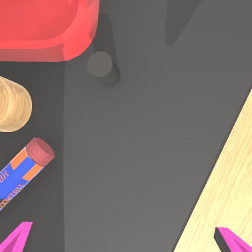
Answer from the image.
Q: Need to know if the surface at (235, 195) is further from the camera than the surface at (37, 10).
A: Yep
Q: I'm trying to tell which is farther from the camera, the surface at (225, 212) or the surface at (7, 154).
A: The surface at (225, 212)
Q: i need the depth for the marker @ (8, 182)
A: Roughly 6.9 inches
